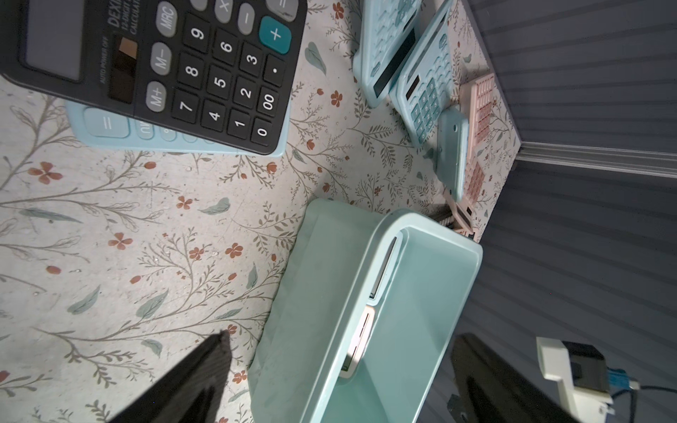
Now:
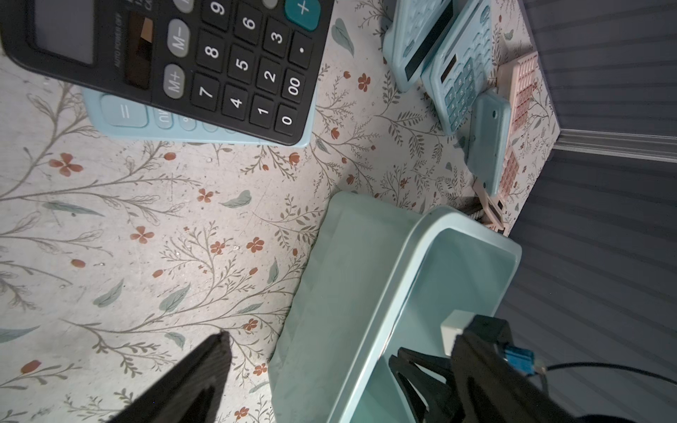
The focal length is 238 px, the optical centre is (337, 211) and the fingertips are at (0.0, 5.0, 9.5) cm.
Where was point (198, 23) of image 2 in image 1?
[179, 46]
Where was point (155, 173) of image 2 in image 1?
[135, 181]
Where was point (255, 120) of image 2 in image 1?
[232, 132]
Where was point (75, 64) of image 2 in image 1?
[62, 80]
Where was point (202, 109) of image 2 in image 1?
[182, 121]
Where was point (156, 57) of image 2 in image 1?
[139, 75]
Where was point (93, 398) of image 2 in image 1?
[63, 411]
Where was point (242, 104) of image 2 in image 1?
[220, 117]
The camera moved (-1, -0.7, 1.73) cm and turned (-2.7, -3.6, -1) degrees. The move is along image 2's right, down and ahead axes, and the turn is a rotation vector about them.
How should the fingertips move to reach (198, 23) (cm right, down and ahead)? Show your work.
In image 1: (179, 46)
Lens distortion: small
With the camera's turn undone = (179, 46) rotated by (2.7, 3.6, 1) degrees = (198, 33)
Shift in y = 33 - 23 = 10 px
Pixels from centre = 33 - 211 = -178 px
Depth = (focal length * move down - pixels from centre * move ahead) / shift = (238 * (-0.7) - (-178) * 1.73) / 10 = (-166.6 - (-307.94)) / 10 = 141.34 / 10 = 14.1 cm
Right of the camera: about -8.3 cm
Down from the camera: about -10.5 cm
Offset = (right, down, depth) - fingertips = (-8.3, -10.5, 14.1) - (0.0, 5.0, 9.5) = (-8.3, -15.5, 4.6) cm
Would closing now pinch that exact spot? no
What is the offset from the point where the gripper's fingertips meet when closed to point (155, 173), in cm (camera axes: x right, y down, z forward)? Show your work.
In image 1: (135, 181)
Lens distortion: small
With the camera's turn undone = (135, 181) rotated by (2.7, 3.6, 1) degrees = (159, 168)
Shift in y = 168 - 173 = -5 px, too small to triangulate
Depth: about 18.4 cm
Right of the camera = (x - centre x) * depth / focal length = (155 - 337) * 18.4 / 238 = -14.1 cm
Down from the camera = (y - centre y) * depth / focal length = (173 - 211) * 18.4 / 238 = -2.9 cm
Offset = (right, down, depth) - fingertips = (-14.1, -2.9, 18.4) - (0.0, 5.0, 9.5) = (-14.1, -7.9, 8.9) cm
Would closing now pinch that exact spot? no
